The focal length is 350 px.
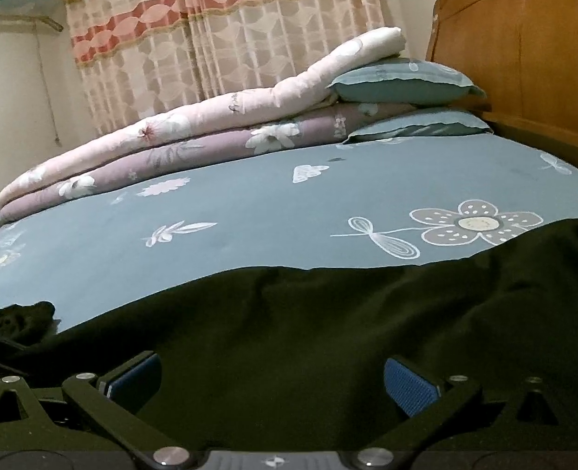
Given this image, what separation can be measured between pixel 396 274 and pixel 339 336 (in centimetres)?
7.4

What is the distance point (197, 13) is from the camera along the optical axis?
2.055 meters

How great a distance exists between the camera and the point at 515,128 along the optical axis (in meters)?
0.684

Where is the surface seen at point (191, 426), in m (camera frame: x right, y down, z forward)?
(-0.053, 0.102, 0.162)

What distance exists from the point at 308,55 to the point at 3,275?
7.190ft

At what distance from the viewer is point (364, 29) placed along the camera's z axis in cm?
198.6

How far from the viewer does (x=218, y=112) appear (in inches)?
39.64

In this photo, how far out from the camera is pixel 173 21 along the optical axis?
2.093 metres

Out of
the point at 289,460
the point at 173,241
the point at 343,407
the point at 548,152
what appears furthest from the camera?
the point at 548,152

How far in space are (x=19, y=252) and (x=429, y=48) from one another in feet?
5.608

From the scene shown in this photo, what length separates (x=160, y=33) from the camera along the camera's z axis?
2.135 meters

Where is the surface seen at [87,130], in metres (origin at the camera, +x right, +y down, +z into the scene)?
(-1.684, -0.934, 2.503)

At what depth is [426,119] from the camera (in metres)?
0.880

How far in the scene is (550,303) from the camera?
0.159m

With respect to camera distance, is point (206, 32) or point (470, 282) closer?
point (470, 282)

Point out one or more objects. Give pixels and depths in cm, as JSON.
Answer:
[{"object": "black garment", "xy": [333, 319], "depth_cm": 21.4}]

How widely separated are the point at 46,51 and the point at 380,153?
2920mm

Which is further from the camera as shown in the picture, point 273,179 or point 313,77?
point 313,77
